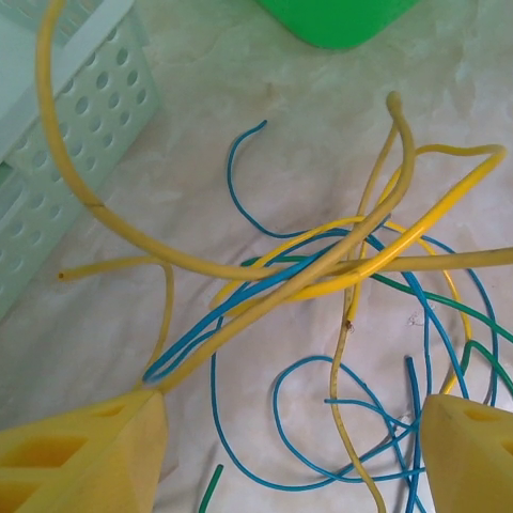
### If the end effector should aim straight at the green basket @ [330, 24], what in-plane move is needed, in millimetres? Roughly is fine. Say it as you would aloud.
right by nineteen millimetres / up by eighty-seven millimetres

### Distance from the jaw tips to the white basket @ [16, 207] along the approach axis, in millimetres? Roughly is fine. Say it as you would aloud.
ninety-five millimetres

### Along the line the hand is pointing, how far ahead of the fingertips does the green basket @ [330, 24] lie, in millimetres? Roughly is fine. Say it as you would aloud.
one hundred eighty-seven millimetres

